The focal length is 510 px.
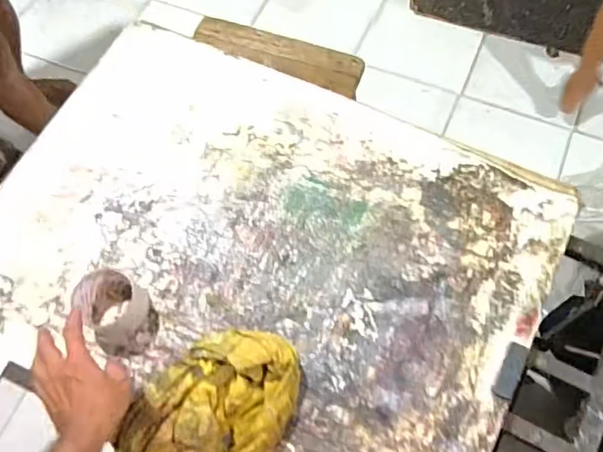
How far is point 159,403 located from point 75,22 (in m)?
2.013

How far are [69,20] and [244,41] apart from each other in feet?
4.431

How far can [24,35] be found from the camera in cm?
216.3

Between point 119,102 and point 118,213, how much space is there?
0.204m

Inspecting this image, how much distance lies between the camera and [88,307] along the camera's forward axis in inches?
28.66

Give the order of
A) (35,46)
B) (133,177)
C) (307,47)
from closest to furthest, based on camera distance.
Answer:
(133,177) → (307,47) → (35,46)

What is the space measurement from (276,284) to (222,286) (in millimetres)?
76

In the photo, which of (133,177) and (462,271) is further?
(133,177)

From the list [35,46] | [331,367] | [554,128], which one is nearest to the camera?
[331,367]

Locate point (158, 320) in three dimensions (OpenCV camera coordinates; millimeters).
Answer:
(-197, 135, 726)

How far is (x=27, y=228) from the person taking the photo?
796 millimetres

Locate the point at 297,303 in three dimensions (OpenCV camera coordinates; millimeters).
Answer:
(-4, 110, 714)

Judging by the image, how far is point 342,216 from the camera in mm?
764

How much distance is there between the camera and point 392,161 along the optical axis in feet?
2.633

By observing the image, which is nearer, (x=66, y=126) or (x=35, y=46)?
(x=66, y=126)

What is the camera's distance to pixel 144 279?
0.750m

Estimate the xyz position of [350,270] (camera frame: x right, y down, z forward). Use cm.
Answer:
(7.2, 6.5, 72.6)

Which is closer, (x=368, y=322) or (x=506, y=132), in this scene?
(x=368, y=322)

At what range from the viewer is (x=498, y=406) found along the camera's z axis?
2.022 ft

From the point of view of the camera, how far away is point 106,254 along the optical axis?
2.530 feet

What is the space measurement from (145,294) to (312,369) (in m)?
0.261

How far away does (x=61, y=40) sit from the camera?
2.233 meters

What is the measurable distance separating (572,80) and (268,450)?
5.192 ft
